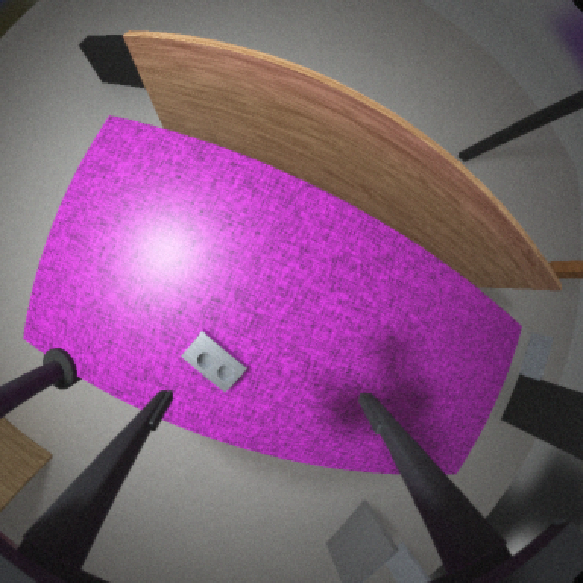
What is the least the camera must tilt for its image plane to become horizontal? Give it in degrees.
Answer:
roughly 12 deg
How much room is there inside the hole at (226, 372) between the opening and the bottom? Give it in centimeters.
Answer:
roughly 2.0 centimetres
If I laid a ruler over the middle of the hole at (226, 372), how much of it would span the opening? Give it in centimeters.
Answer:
roughly 3.0 centimetres
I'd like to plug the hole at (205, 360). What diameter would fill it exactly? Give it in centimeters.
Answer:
roughly 2.9 centimetres
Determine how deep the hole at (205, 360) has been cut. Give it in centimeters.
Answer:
roughly 2.4 centimetres
